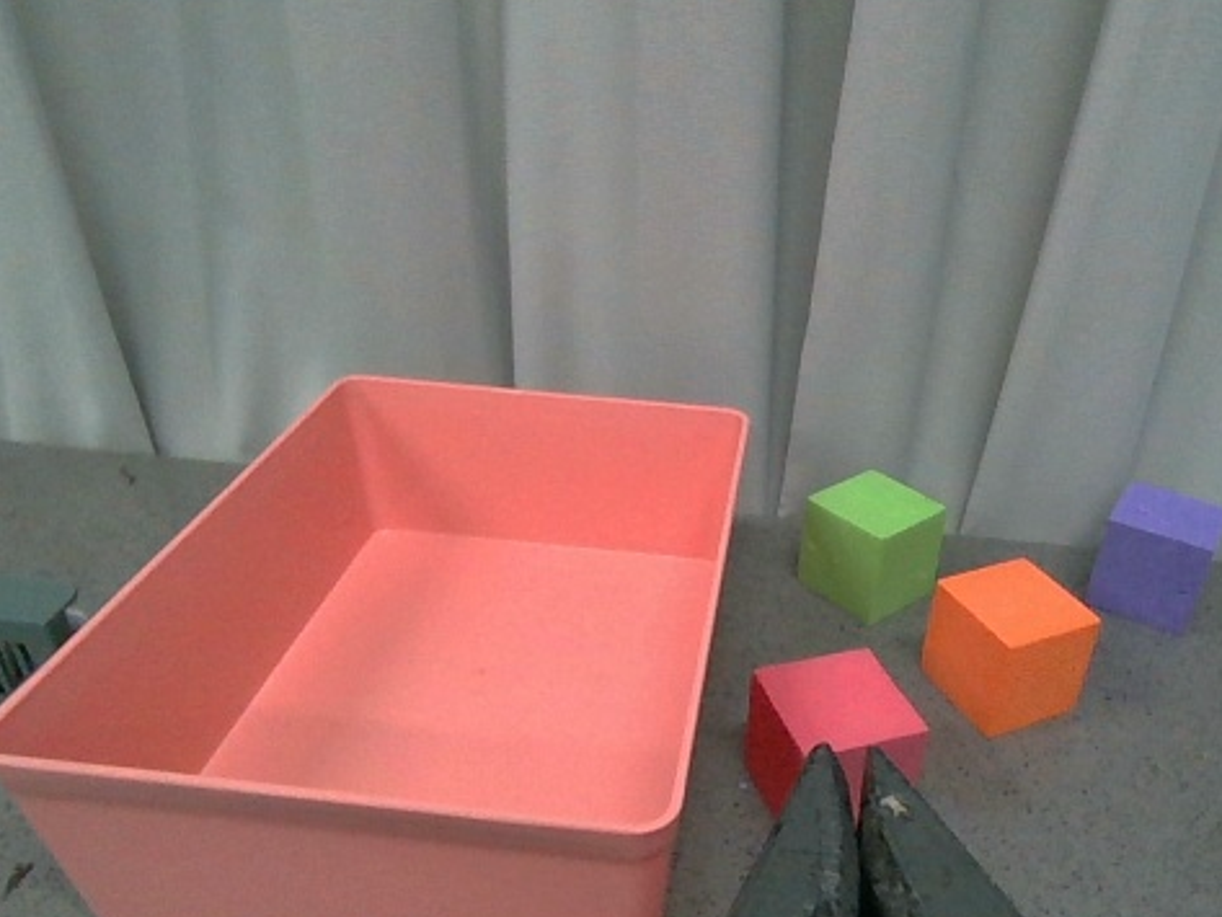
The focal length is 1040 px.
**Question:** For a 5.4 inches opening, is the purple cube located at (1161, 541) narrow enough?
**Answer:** yes

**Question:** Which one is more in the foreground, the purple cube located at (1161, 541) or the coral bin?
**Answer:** Should be the coral bin.

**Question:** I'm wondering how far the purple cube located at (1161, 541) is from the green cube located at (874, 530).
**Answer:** About 6.8 inches apart.

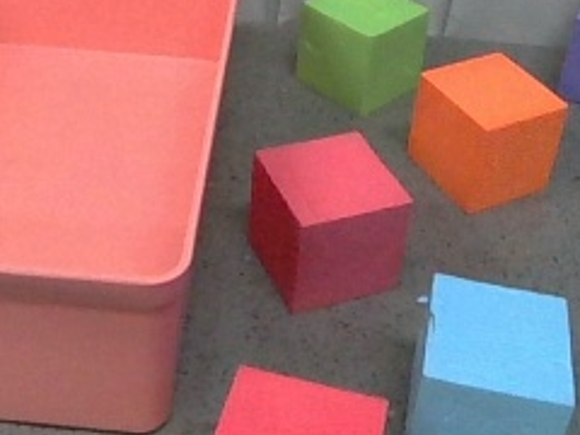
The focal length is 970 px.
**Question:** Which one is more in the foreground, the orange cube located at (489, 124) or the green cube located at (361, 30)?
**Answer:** Should be the orange cube.

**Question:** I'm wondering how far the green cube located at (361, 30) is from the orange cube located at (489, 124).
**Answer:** About 4.8 inches apart.

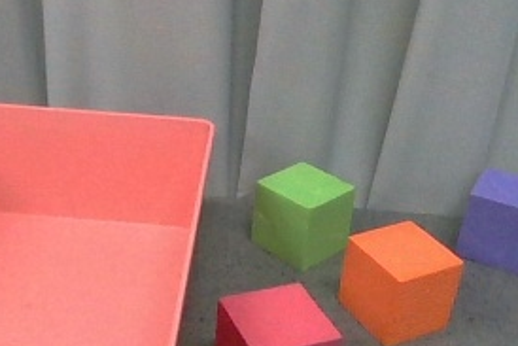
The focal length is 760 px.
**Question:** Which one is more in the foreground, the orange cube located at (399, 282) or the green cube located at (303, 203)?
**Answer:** Should be the orange cube.

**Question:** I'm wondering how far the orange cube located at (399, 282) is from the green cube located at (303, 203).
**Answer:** About 4.9 inches apart.

